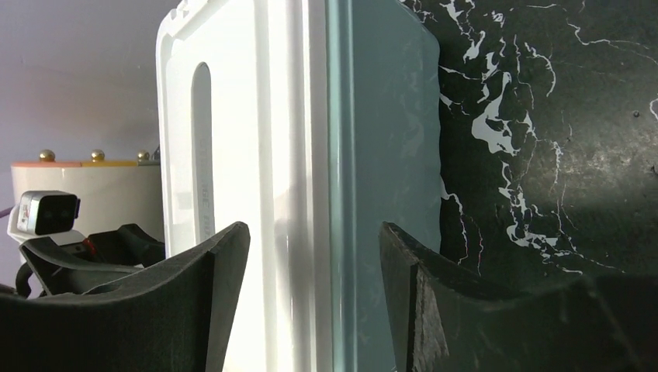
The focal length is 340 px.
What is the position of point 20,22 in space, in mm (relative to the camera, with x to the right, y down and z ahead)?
(-395, -213, 427)

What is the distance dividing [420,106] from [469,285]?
0.611ft

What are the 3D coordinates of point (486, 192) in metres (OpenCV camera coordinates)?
(0.116, 0.002, 0.249)

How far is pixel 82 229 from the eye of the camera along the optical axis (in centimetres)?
52.8

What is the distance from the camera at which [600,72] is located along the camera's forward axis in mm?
197

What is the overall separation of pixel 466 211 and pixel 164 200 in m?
0.258

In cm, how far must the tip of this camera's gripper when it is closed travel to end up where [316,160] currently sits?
3.2

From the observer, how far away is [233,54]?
0.191 meters

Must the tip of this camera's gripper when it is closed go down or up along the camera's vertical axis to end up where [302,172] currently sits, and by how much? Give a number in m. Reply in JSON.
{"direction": "up", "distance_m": 0.026}

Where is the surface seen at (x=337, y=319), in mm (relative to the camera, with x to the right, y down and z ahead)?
(4, 64, 165)

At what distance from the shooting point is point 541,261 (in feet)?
0.735

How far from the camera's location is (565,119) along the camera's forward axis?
8.30 inches

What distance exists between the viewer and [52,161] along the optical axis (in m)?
0.528

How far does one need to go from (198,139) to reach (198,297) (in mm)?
181

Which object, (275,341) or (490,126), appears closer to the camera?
(275,341)

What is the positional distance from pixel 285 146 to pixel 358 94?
4.7 centimetres

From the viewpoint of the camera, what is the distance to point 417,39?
0.764 feet

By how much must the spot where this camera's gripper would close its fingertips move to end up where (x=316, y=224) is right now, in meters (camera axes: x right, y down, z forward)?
(0.002, -0.001, 0.008)

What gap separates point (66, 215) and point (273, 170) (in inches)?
12.00

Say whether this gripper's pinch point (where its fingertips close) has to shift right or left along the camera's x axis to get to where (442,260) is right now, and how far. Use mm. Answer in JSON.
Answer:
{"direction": "right", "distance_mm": 40}

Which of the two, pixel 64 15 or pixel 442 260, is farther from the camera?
pixel 64 15

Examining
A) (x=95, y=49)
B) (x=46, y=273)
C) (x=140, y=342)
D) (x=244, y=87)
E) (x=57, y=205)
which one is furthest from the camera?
(x=95, y=49)

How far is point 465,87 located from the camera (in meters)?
0.256

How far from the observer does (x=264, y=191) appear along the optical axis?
177mm

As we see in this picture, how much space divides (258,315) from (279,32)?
0.151 m

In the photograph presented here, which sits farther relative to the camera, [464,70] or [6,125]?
[6,125]

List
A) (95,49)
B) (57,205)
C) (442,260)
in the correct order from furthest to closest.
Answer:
1. (95,49)
2. (57,205)
3. (442,260)
